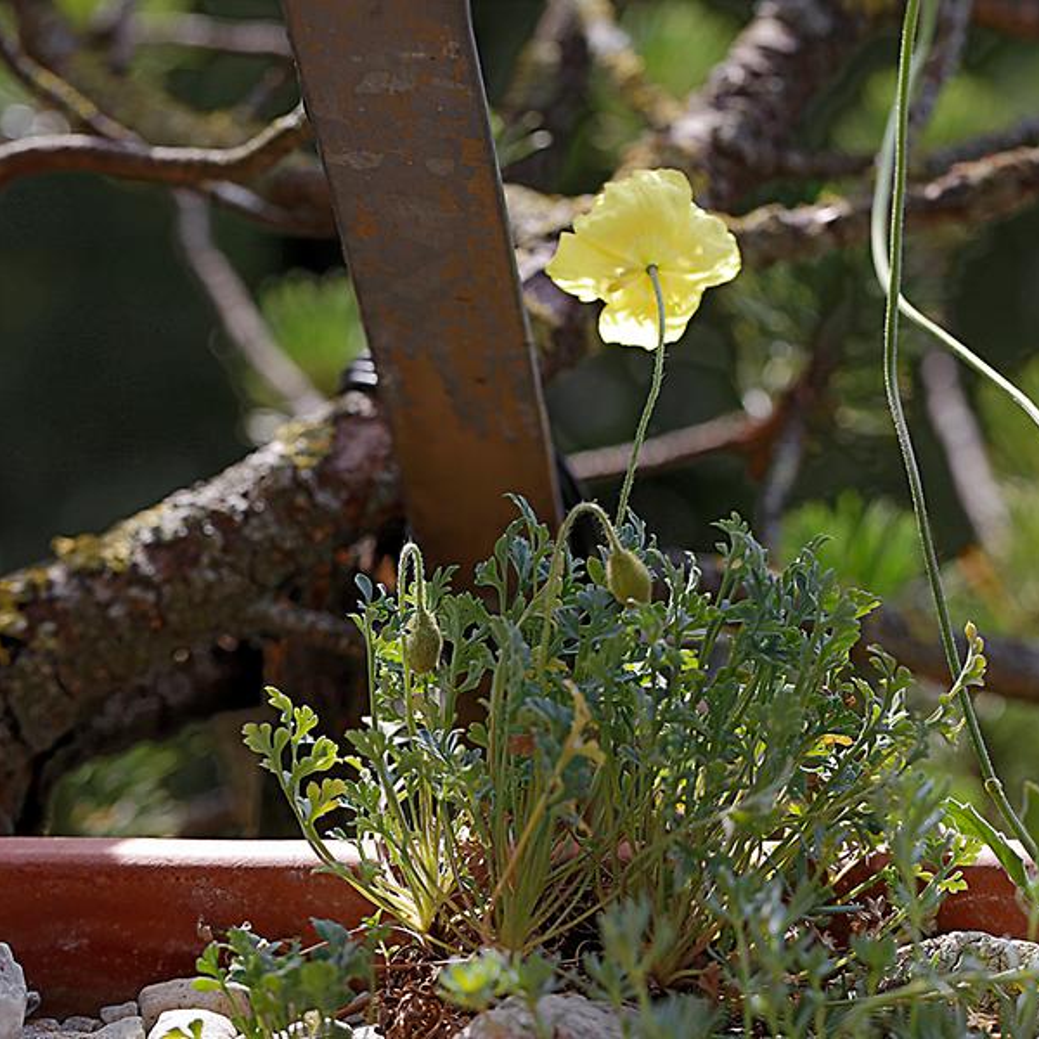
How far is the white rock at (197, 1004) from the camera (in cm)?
146.8
